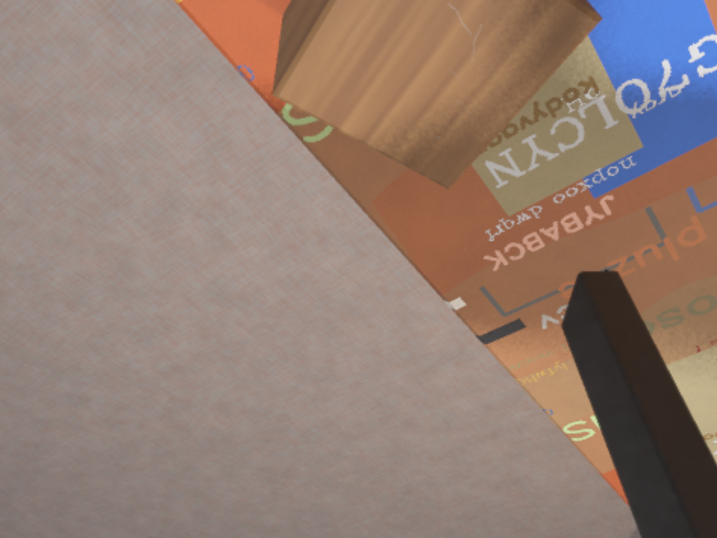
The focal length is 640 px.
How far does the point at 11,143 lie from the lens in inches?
35.73

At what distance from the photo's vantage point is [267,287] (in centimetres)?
112.9

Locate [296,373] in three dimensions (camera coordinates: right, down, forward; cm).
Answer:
(-12.8, 21.3, 129.7)

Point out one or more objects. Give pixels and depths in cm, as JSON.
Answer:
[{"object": "block", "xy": [426, 28], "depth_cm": 12.2}]

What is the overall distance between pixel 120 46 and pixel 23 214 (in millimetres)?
357

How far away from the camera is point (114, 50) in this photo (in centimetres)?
82.2

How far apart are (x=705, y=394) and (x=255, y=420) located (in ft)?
3.988

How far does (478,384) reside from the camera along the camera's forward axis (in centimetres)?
133.9

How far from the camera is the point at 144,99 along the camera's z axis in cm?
87.1

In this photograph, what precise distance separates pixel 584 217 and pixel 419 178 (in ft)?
0.190

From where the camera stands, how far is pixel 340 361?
4.183 feet

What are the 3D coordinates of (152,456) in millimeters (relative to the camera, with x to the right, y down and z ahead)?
(-491, 447, 1493)

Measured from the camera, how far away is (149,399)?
1341 mm

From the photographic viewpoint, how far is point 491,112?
0.442 feet
